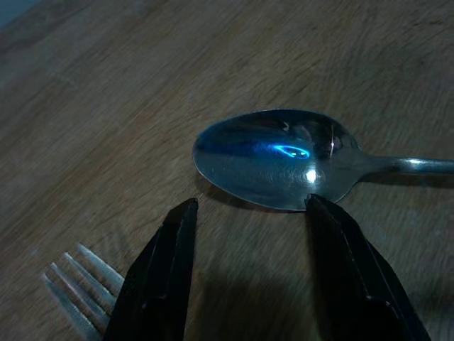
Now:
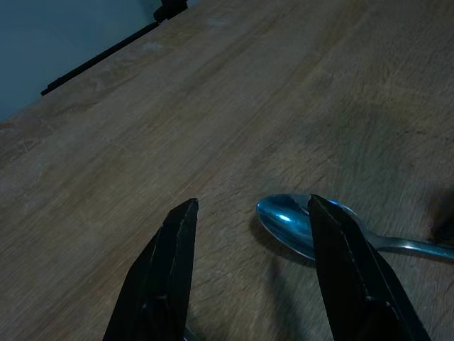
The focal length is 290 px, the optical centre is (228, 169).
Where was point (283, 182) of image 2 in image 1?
[254, 98]
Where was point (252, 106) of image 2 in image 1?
[222, 18]
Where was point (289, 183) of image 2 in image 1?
[262, 98]
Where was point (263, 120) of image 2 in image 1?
[234, 32]
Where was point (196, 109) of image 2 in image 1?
[155, 30]
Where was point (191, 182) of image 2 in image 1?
[142, 110]
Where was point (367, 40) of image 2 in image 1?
out of view
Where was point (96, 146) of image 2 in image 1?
[39, 82]
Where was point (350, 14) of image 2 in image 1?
out of view
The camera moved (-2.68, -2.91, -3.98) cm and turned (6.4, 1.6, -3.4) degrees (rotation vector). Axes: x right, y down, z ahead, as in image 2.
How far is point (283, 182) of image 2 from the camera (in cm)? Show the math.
In image 1: (254, 98)
Lens distortion: small
Without the rotation = (254, 98) rotated by (-6.4, -1.6, 3.4) degrees = (249, 133)
Parallax in y = 133 - 182 = -49 px
Pixels from centre = 133 - 169 = -36 px
Depth = (focal length * move down - pixels from centre * move ahead) / parallax = (290 * (-2.91) - (-36) * (-3.98)) / (-49) = (-843.9 - 143.28) / (-49) = -987.18 / (-49) = 20.1 cm
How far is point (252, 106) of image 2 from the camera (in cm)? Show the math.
In image 1: (222, 18)
Lens distortion: small
Without the rotation = (222, 18) rotated by (-6.4, -1.6, 3.4) degrees = (222, 57)
Parallax in y = 57 - 106 = -49 px
Pixels from centre = 57 - 169 = -112 px
Depth = (focal length * move down - pixels from centre * move ahead) / parallax = (290 * (-2.91) - (-112) * (-3.98)) / (-49) = (-843.9 - 445.76) / (-49) = -1289.66 / (-49) = 26.3 cm
